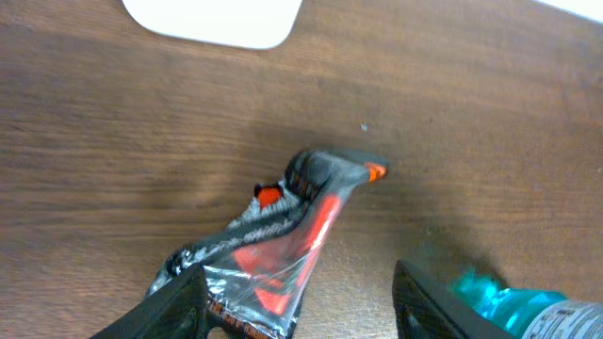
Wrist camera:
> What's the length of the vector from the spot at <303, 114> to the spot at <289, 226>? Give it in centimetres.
It comes to 9.1 centimetres.
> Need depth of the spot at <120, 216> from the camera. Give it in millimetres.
Maybe 150 millimetres.
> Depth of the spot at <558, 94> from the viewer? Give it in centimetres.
Roughly 31.6 centimetres.
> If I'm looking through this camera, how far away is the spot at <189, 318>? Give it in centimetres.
6.5 centimetres, roughly.
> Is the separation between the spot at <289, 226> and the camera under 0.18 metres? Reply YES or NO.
YES
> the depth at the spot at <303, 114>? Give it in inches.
Somewhere near 8.0 inches.
